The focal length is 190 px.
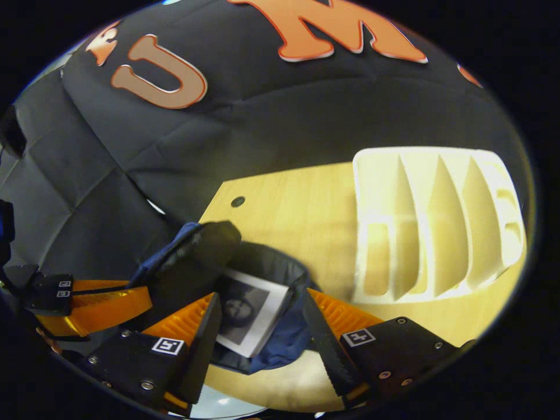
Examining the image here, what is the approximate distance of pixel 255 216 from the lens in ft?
1.749

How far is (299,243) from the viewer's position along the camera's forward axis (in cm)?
42.0

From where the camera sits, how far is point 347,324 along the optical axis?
87 millimetres

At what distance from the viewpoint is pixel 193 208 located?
0.767 m

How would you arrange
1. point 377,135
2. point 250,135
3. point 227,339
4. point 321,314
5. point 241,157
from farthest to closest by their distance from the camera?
point 241,157 > point 250,135 > point 377,135 > point 227,339 > point 321,314

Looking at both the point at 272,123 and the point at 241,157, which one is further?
the point at 241,157

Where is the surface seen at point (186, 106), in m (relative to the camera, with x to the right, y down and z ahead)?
(-0.248, -0.337, 0.406)

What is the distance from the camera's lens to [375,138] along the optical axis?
0.444 m

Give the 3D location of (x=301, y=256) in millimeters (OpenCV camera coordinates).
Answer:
(49, 112, 393)

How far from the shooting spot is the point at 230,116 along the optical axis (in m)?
0.440

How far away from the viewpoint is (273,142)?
1.694ft

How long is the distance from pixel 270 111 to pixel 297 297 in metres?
0.468

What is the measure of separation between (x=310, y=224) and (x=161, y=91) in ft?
1.861

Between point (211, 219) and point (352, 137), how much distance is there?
52.1 cm

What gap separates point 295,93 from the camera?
35.6cm

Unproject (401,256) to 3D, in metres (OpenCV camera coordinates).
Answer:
(0.244, 0.100, 0.304)

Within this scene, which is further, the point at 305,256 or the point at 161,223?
the point at 161,223

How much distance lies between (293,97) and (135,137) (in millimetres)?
530

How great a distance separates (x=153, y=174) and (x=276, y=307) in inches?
26.56

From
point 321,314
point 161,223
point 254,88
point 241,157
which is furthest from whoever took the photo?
point 161,223

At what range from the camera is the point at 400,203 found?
13.25 inches

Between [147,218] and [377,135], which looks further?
[147,218]

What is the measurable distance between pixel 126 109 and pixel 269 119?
1.537 feet
